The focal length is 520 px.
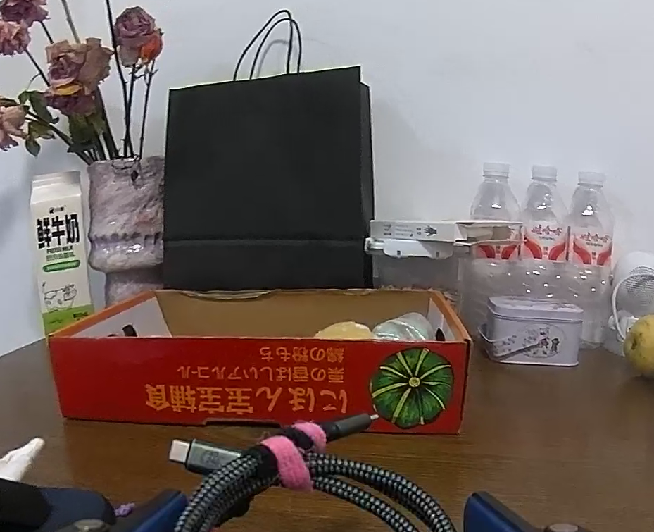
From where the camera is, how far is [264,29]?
695 mm

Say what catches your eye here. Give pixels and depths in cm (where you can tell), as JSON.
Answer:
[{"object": "tin", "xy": [534, 329], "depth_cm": 52.6}, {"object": "black paper bag", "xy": [267, 199], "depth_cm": 60.5}, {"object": "coiled braided cable", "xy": [327, 487]}, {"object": "milk carton", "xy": [63, 262], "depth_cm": 62.8}, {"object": "open red cardboard box", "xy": [256, 389], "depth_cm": 36.2}, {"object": "pear", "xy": [647, 343], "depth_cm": 46.1}]

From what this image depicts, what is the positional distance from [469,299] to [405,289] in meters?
0.09

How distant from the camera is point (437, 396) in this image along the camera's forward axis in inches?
13.85

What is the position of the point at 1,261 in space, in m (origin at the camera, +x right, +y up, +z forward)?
(-0.602, 0.038, 0.842)

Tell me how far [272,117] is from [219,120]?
6.9 centimetres

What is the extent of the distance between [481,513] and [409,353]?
0.24 metres

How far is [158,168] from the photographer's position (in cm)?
64.9

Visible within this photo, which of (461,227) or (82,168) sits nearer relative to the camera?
(461,227)

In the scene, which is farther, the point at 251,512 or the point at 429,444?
the point at 429,444

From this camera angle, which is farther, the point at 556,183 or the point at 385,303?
the point at 556,183

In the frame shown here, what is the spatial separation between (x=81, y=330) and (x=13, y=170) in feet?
1.89

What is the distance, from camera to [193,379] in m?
0.37

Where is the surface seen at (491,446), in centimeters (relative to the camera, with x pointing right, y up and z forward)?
(11.6, -12.3, 33.8)

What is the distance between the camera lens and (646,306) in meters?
0.56

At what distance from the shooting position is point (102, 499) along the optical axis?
21.2 cm

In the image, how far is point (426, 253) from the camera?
1.853ft

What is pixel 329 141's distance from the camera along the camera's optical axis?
0.58 metres
